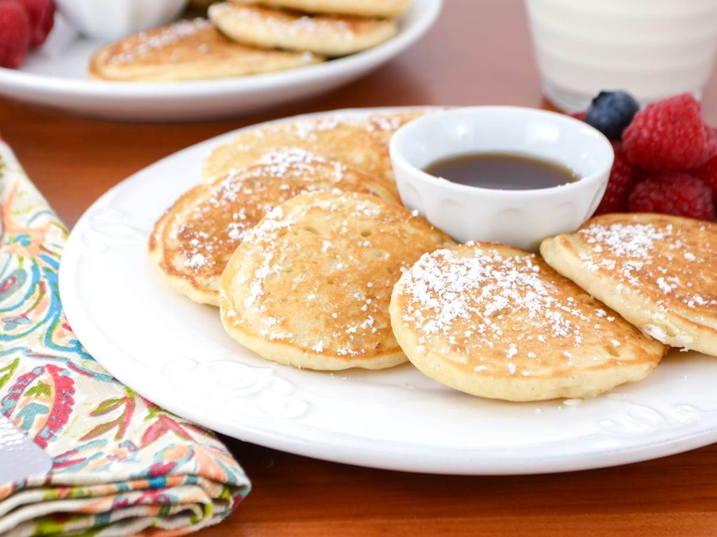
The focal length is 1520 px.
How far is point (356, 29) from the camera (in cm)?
60.9
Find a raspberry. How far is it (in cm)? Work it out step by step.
Location: (670, 136)
Opposite edges: (624, 142), (713, 131)
Apparent size = sqrt((713 - 624)**2 + (142 - 131)**2) = 90 px
Physical size ~ 2.8 cm
Distance from the camera = focal length * physical size / apparent size = 1520 * 2.8 / 90 = 47.3 cm
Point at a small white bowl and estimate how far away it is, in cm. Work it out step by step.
Location: (502, 204)
Opposite edges: (393, 167), (607, 178)
Apparent size = sqrt((607 - 393)**2 + (178 - 167)**2) = 214 px
Physical size ~ 6.5 cm
Distance from the camera = focal length * physical size / apparent size = 1520 * 6.5 / 214 = 46.2 cm
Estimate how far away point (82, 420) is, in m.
0.400
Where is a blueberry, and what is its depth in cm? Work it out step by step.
Location: (612, 112)
Opposite edges: (589, 123), (635, 100)
Apparent size = sqrt((635 - 589)**2 + (123 - 100)**2) = 51 px
Physical size ~ 1.7 cm
Distance from the camera = focal length * physical size / apparent size = 1520 * 1.7 / 51 = 50.7 cm
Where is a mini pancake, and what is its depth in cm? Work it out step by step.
Location: (512, 327)
Opposite edges: (392, 295), (657, 364)
Apparent size = sqrt((657 - 392)**2 + (364 - 295)**2) = 274 px
Physical size ~ 7.2 cm
Distance from the camera = focal length * physical size / apparent size = 1520 * 7.2 / 274 = 39.9 cm
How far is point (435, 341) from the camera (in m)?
0.397
